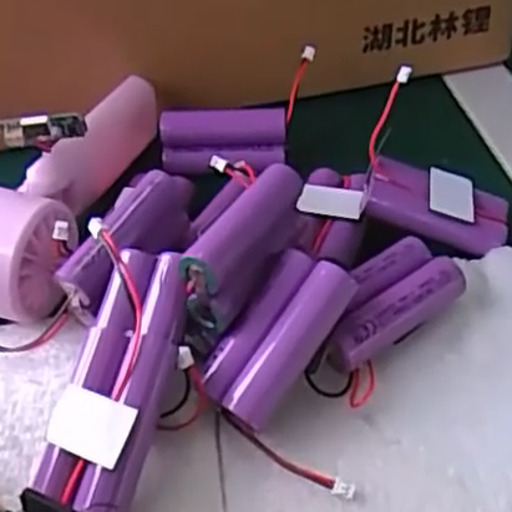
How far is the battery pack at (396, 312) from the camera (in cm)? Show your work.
Endpoints: (328, 360), (462, 272)
Real size ≈ 6.5 cm
Size in pixels = √((462 − 328)² + (360 − 272)²) = 160 px
Focal length ≈ 830 px
Distance from the camera = focal length × real size ÷ size in pixels = 830 × 6.5 ÷ 160 = 33.7 cm
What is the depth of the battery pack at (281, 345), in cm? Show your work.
Endpoints: (343, 269), (238, 419)
Real size ≈ 6.9 cm
Size in pixels = √((343 − 238)² + (419 − 269)²) = 183 px
Distance from the camera = focal length × real size ÷ size in pixels = 830 × 6.9 ÷ 183 = 31.3 cm
